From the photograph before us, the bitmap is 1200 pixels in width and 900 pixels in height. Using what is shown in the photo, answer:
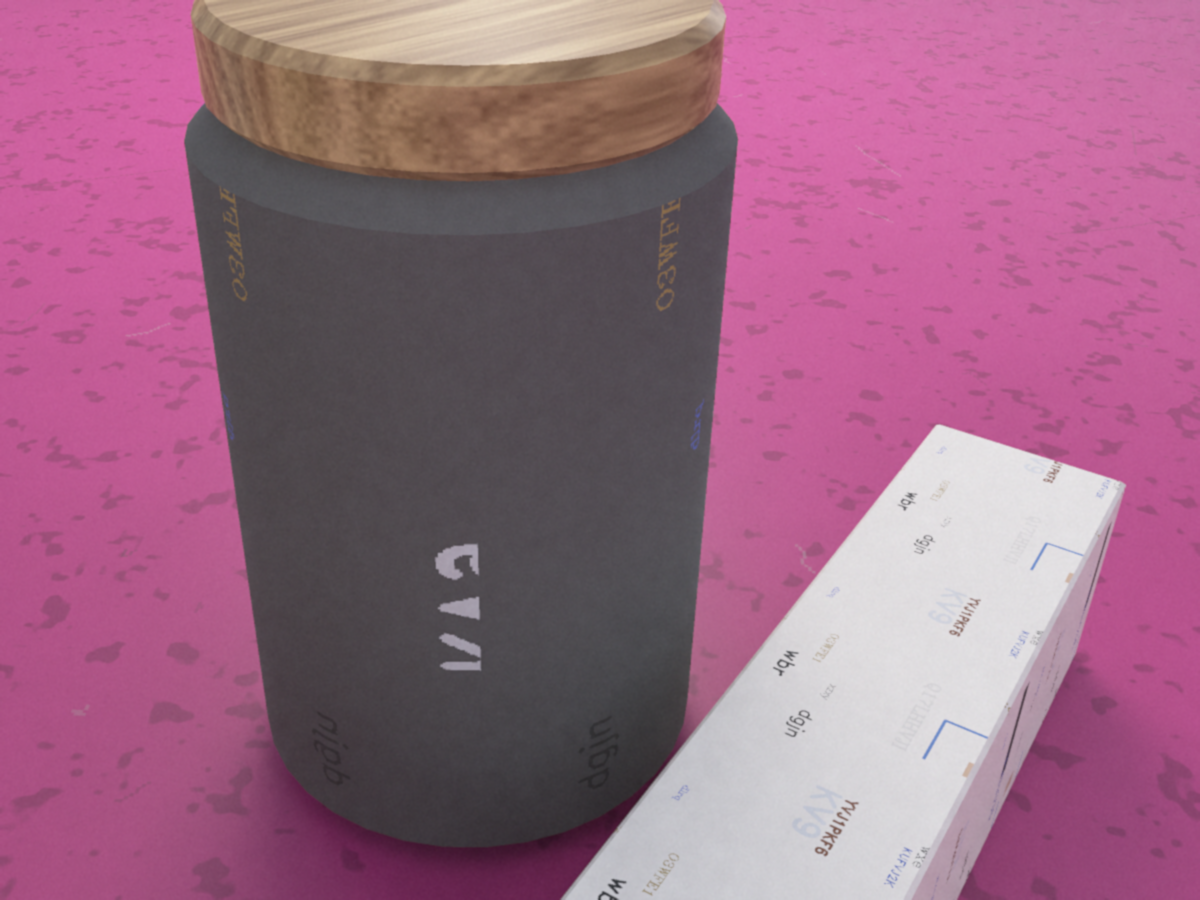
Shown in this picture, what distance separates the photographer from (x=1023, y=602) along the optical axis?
22.9 cm

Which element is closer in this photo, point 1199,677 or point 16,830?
point 16,830

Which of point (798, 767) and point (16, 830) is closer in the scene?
point (798, 767)

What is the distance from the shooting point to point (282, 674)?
228mm

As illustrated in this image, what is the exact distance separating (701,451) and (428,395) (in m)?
0.055

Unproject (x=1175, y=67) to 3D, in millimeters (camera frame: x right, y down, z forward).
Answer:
(284, -189, 654)

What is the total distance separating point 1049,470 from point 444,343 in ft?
0.466

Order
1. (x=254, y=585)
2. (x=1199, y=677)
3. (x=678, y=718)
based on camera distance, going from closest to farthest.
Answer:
(x=254, y=585) < (x=678, y=718) < (x=1199, y=677)

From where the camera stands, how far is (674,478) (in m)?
0.209

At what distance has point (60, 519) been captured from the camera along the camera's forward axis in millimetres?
317

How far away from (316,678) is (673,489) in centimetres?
6.7

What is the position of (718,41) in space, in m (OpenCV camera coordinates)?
(0.017, -0.057, 0.185)

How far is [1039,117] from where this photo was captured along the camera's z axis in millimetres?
585

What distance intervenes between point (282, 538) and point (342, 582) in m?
0.013

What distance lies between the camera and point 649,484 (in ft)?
0.669

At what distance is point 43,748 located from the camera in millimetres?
255

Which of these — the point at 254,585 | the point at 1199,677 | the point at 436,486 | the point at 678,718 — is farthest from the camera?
the point at 1199,677

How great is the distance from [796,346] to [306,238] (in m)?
0.248

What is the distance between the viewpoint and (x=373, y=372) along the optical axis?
0.180 m

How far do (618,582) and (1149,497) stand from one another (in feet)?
0.618

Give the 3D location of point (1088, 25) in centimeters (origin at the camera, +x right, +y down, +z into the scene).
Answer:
(26.3, -22.8, 71.4)

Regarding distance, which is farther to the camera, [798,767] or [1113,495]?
[1113,495]

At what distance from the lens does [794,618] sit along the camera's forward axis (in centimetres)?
22.4
